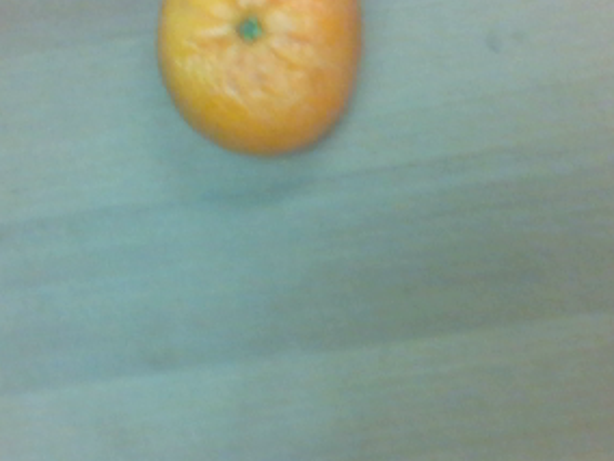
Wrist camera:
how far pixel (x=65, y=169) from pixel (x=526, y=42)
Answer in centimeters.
13 cm
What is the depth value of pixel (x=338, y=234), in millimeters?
345 mm
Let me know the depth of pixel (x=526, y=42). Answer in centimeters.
35 cm
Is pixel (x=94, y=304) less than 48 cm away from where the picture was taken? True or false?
True
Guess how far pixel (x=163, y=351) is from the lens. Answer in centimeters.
34 cm
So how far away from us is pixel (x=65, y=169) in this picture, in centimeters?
35 cm
